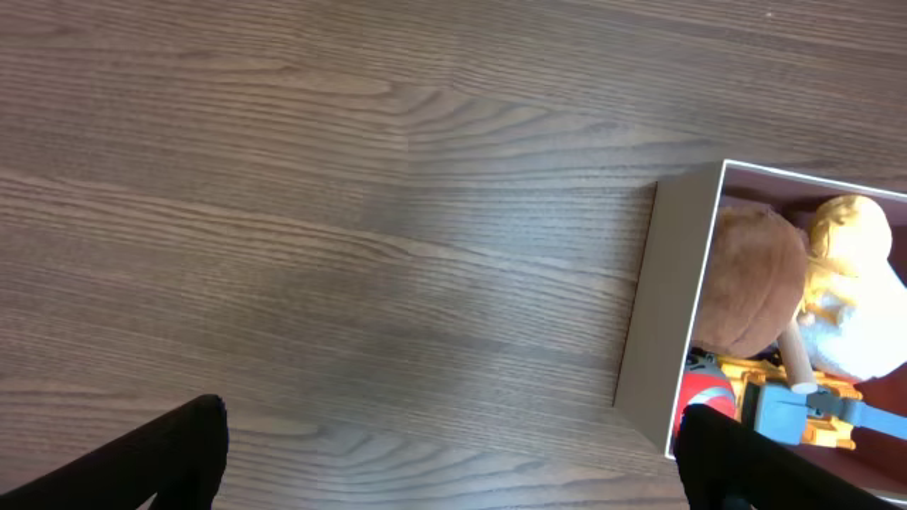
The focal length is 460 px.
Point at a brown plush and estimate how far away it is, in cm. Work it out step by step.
Pixel: (754, 282)
Opposite edges: (738, 356), (769, 209)
Size in pixels = √((769 - 738)² + (356 - 209)²) = 150 px
True size ≈ 10.3 cm
Distance from the camera = focal length × true size / size in pixels = 460 × 10.3 / 150 = 31.6 cm
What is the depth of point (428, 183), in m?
0.38
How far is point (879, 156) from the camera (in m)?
0.39
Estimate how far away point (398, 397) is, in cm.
37.5
